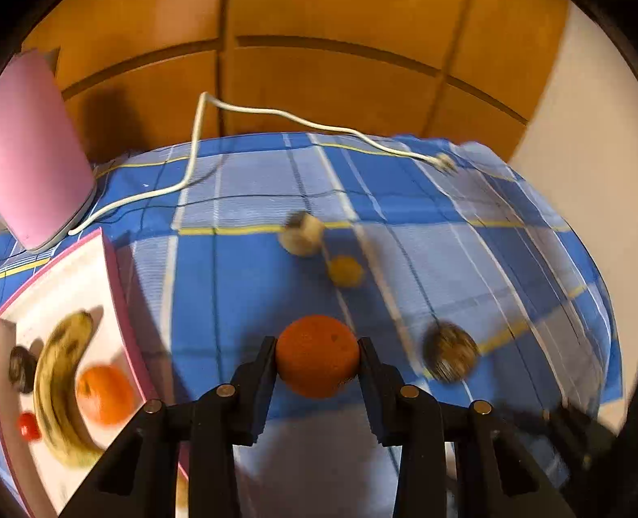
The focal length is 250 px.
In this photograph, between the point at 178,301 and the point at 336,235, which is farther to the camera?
the point at 336,235

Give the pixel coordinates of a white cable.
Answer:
(278, 113)

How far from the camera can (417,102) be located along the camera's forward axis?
1.247 feet

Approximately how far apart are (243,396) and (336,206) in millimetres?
216

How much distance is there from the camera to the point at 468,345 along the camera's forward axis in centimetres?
15.2

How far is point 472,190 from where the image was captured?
0.358m

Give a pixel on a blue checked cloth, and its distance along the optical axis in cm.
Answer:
(245, 287), 18.2 cm

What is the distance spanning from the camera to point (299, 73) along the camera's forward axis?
0.998 feet

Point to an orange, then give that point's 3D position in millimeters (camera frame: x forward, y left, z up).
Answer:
[317, 355], at (92, 1, -37)

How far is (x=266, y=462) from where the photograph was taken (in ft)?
0.347

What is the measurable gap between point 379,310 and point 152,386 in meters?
0.173

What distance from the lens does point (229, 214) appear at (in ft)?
0.736

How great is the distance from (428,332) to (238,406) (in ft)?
0.535

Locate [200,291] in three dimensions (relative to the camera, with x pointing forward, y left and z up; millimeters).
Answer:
(170, 89, -23)

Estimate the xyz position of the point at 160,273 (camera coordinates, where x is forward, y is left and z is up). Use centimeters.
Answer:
(16.9, 12.5, -1.0)

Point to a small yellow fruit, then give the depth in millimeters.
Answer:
(345,271), 186 millimeters

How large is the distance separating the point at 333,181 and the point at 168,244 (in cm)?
19.1

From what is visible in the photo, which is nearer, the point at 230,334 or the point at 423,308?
the point at 230,334

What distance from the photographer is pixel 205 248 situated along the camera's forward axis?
0.640 ft

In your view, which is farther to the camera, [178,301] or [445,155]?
[445,155]

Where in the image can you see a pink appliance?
[32,157]

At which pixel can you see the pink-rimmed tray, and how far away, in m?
(115, 279), 0.145 m

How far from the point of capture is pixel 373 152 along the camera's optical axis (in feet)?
1.165
